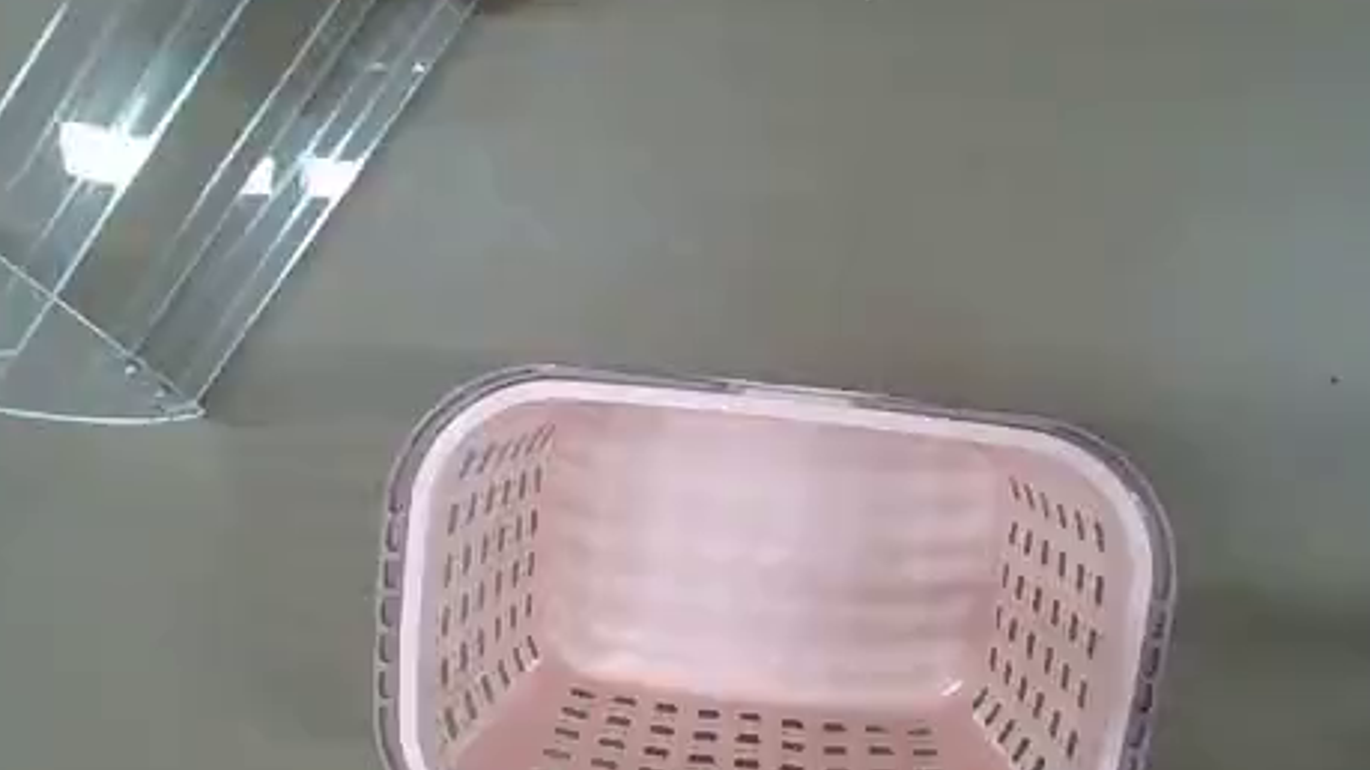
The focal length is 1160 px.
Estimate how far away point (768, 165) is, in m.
0.58
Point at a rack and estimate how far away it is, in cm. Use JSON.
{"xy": [61, 156], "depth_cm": 57.7}
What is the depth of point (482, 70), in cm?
57.1
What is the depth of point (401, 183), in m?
0.58
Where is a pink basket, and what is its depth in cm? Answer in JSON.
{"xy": [711, 631], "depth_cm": 61.8}
